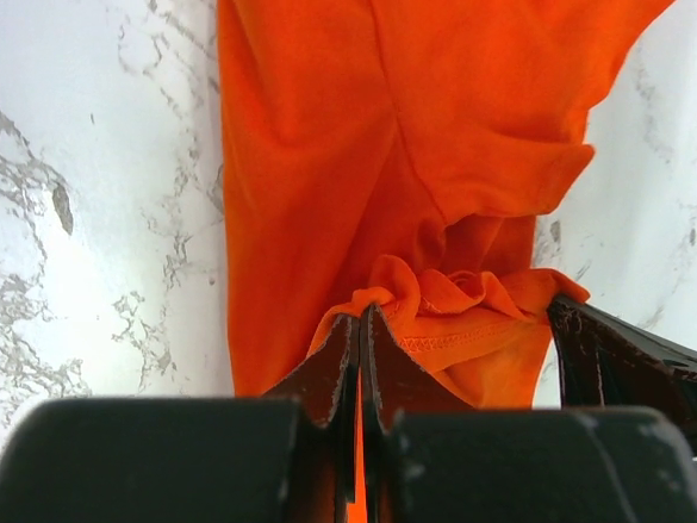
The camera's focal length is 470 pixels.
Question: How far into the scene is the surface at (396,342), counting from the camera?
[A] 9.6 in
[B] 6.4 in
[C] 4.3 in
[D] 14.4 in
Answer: [C]

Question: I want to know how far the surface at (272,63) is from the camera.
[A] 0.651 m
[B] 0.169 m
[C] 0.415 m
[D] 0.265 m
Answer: [B]

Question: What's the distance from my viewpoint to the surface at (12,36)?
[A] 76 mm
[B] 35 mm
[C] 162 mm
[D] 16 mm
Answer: [C]

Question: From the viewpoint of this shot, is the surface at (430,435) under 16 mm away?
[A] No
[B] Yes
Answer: [A]

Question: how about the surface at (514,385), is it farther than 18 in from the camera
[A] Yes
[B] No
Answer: [B]

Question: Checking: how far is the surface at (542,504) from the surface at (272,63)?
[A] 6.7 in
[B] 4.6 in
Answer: [A]

